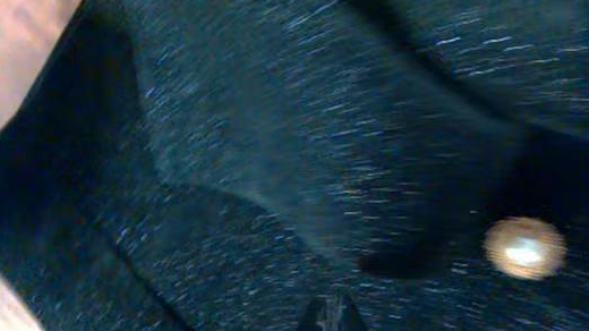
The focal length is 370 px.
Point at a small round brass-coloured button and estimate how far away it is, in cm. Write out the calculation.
Location: (523, 244)
Opposite edges: (525, 218), (525, 278)
Size in pixels = 278 - 218 = 60 px
Actual size ≈ 2.4 cm
Depth = focal length × actual size / size in pixels = 370 × 2.4 / 60 = 14.8 cm
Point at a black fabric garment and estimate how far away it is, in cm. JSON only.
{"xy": [267, 141], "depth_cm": 18.6}
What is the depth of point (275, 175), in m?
0.19
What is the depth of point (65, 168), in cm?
23.0
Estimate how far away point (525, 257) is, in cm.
14.5
